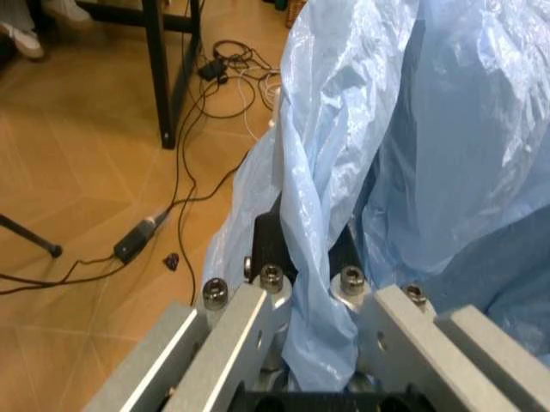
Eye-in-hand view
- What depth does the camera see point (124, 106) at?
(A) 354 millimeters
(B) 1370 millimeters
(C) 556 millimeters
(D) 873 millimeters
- B
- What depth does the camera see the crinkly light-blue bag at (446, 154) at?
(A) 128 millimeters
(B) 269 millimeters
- A
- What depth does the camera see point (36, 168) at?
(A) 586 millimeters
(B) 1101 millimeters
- B
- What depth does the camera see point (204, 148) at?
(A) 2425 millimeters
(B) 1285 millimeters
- B
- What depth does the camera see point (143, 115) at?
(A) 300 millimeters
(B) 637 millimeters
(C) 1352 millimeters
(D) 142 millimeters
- C
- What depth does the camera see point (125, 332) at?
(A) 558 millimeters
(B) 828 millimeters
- B
